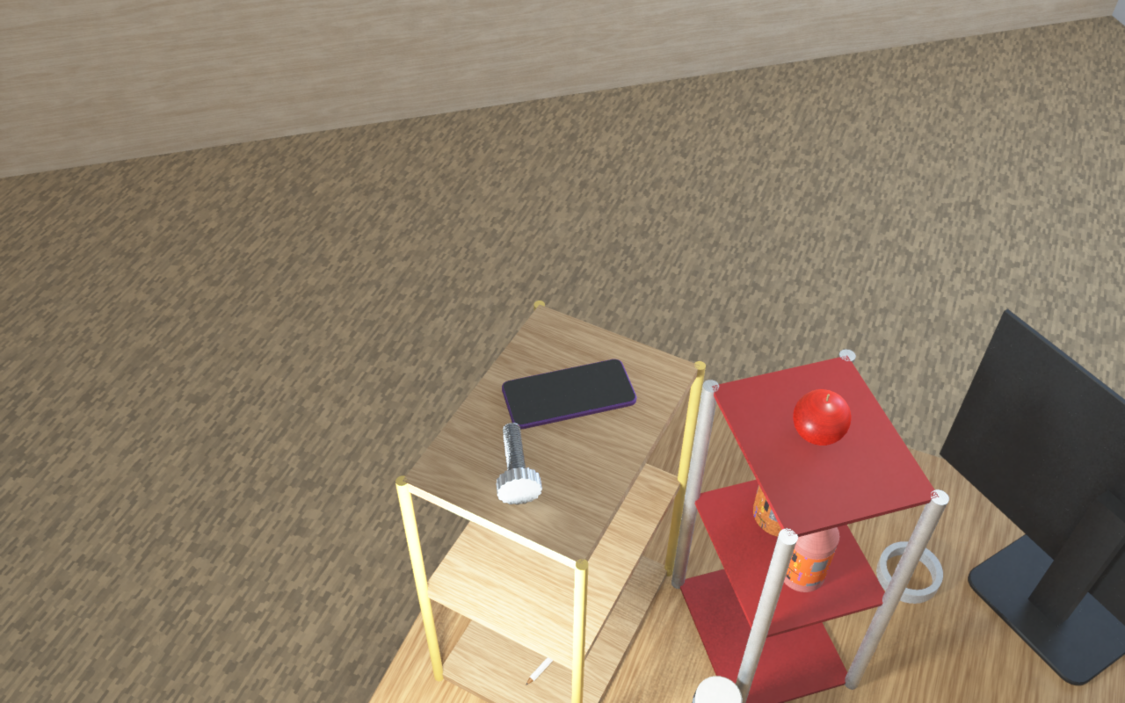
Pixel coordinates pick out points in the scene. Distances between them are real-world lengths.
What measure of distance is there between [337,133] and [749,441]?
2.94m

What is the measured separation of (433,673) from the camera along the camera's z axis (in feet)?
4.86

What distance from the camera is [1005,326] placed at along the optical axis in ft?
4.69

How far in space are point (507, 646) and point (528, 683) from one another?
0.223 ft

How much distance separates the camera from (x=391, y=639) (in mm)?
2423

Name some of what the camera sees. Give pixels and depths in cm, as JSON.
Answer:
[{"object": "bolt", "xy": [517, 477], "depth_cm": 108.5}]

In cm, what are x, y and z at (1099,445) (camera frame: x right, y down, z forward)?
(71.6, 12.6, 136.9)

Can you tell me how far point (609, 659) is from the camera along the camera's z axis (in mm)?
1499

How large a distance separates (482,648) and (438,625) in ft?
0.28

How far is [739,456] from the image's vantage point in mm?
1769

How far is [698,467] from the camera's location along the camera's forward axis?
1362 mm

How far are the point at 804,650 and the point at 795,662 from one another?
0.078ft

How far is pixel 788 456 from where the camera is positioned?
3.882 feet

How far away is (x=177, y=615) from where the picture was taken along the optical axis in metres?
2.46

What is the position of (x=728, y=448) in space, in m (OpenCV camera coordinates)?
(0.287, 0.168, 1.780)

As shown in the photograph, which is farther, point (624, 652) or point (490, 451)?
point (624, 652)

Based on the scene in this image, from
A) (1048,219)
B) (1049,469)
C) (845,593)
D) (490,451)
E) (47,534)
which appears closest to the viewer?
(490,451)

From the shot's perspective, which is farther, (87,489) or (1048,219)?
(1048,219)
